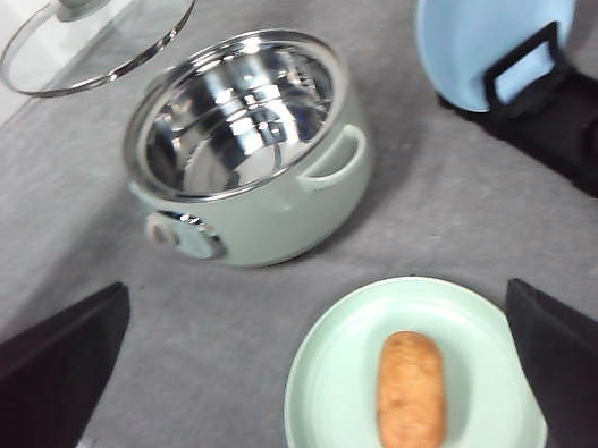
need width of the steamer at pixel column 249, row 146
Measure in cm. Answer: 22.7 centimeters.
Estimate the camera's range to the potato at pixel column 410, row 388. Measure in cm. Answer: 37.3 centimeters.
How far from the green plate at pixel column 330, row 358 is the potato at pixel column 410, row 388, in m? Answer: 0.095 meters.
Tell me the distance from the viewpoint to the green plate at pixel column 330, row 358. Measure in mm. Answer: 450 millimeters.
